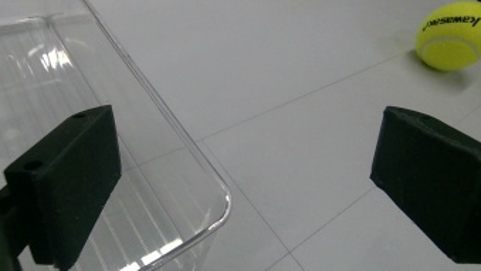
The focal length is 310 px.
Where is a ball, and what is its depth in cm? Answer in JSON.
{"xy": [459, 34], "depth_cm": 28.8}
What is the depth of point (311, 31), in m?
0.330
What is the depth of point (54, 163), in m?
0.067
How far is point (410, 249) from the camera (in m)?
0.186
